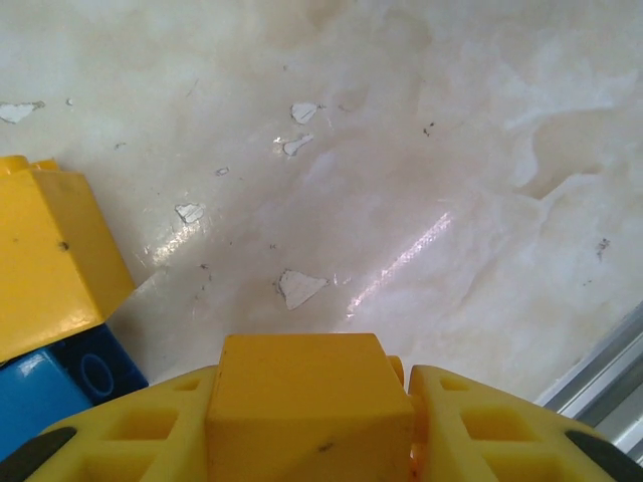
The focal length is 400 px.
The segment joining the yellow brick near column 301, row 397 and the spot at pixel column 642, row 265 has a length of 0.159 m.
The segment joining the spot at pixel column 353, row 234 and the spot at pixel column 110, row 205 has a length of 0.076 m.
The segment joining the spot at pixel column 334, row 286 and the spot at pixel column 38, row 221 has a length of 0.085 m.
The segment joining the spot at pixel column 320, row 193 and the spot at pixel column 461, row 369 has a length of 0.085 m.
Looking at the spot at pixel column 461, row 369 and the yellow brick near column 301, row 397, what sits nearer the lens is the yellow brick near column 301, row 397.
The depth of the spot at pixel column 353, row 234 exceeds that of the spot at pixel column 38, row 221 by 0.046 m.
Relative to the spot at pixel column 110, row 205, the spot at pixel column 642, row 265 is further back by 0.040 m.
